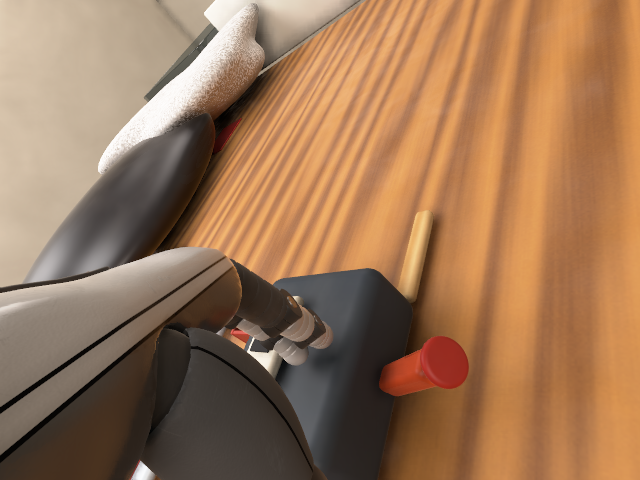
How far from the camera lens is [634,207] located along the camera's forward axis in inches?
8.29

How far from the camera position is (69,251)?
2.007ft

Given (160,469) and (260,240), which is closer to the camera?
(160,469)

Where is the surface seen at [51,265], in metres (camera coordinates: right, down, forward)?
(-0.418, 0.040, 0.603)

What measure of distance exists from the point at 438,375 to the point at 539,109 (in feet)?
0.803

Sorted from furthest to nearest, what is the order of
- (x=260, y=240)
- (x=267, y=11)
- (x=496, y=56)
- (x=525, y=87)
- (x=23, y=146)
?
(x=23, y=146) > (x=267, y=11) > (x=260, y=240) > (x=496, y=56) > (x=525, y=87)

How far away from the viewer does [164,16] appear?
7.157ft

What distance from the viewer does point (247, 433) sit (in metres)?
0.079

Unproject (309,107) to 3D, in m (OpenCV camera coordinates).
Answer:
(-0.018, -0.223, 0.653)

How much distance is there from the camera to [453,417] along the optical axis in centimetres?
20.5

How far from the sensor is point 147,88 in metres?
2.045

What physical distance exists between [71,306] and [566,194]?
0.874 ft

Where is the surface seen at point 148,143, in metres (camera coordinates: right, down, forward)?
(-0.352, -0.198, 0.795)

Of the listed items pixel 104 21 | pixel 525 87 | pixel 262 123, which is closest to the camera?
pixel 525 87

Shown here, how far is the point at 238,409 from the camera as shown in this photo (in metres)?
0.079

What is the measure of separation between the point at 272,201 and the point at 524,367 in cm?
38.1

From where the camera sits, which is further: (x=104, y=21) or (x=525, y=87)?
(x=104, y=21)

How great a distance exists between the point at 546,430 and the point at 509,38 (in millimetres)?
370

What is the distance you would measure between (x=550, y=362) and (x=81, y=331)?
8.03 inches

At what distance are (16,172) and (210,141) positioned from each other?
1.270 meters

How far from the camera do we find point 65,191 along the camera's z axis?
1699 millimetres

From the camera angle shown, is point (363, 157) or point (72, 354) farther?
point (363, 157)

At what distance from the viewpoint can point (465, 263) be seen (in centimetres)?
25.9
